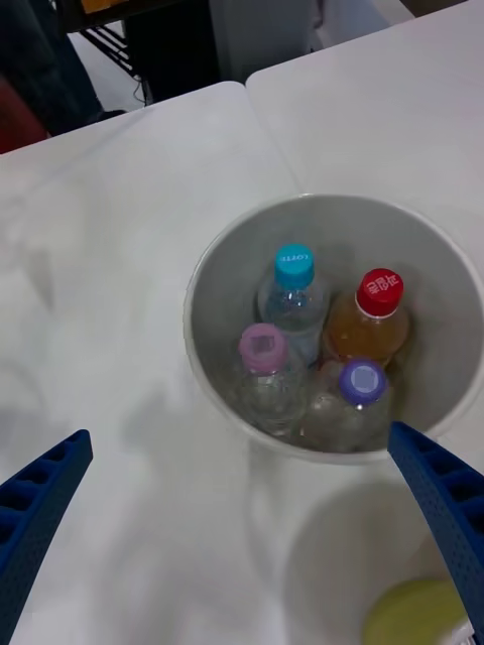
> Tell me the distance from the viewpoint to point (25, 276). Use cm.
60 centimetres
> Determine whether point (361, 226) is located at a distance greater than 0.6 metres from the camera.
No
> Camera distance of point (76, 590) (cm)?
42 centimetres
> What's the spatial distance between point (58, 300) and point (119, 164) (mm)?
267 millimetres
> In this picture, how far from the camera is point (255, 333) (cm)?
28 centimetres
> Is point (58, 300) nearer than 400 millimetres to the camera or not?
No
